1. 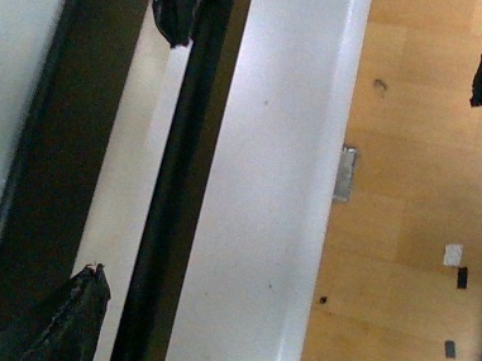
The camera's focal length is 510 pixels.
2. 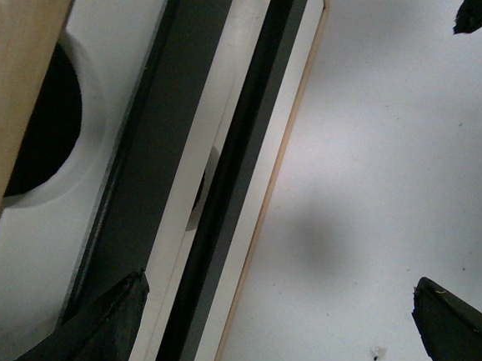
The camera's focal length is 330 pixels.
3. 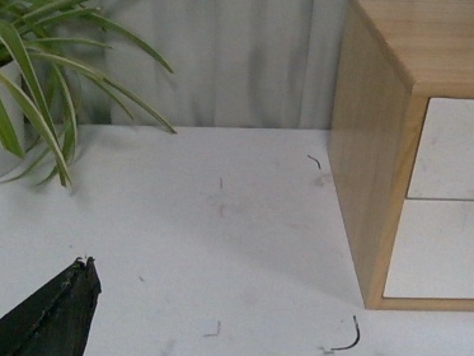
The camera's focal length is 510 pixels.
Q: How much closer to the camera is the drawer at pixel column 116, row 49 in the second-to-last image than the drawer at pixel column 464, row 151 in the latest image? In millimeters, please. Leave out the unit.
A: 261
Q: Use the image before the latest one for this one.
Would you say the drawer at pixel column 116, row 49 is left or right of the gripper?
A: left
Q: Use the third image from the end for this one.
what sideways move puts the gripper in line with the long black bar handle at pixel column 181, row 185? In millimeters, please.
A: left by 23
